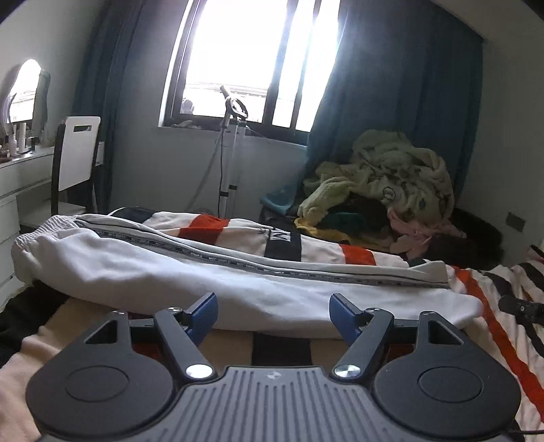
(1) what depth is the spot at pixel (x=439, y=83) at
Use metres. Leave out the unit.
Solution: 1.54
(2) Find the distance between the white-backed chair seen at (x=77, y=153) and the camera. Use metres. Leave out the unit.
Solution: 1.00
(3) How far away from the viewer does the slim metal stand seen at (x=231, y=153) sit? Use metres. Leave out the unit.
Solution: 1.70
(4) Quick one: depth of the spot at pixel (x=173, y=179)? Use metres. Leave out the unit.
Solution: 1.78
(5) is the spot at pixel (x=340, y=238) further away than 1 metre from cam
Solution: Yes.
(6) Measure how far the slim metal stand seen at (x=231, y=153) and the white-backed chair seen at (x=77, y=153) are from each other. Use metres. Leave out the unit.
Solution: 1.05
